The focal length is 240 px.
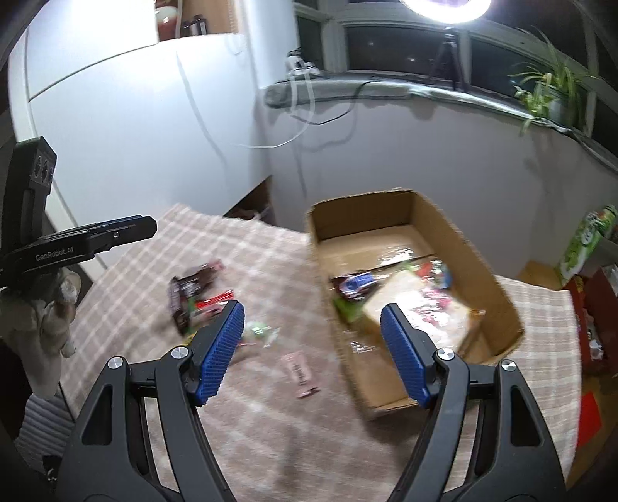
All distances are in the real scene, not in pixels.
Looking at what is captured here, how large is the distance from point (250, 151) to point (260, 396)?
0.687m

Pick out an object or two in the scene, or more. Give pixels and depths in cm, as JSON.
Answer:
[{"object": "small pink packet", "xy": [301, 373], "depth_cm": 20.8}, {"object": "cardboard box", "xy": [410, 294], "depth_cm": 22.1}, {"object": "blue-and-dark candy bar", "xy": [357, 284], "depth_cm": 23.4}, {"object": "checked cloth", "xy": [270, 417], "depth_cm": 17.6}]

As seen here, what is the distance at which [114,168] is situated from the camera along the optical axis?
331 mm

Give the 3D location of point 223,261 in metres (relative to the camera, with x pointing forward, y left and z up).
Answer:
(0.336, 0.130, -0.026)

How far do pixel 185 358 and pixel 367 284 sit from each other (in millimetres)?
203

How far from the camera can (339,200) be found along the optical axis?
1.033 feet

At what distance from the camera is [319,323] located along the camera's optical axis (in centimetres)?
25.2

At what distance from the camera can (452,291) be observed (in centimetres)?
25.1

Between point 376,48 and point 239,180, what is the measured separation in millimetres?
1079

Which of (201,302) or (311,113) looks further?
(311,113)

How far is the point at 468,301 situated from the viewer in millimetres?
229

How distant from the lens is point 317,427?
0.548 ft

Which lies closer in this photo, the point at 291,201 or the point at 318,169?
the point at 318,169

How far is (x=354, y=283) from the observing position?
0.237m

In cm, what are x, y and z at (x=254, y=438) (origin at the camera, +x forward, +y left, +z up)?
(15.8, 5.1, -17.8)

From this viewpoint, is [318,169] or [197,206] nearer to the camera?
[197,206]

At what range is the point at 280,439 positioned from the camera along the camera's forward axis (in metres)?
0.158

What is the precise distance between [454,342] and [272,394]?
0.177 meters
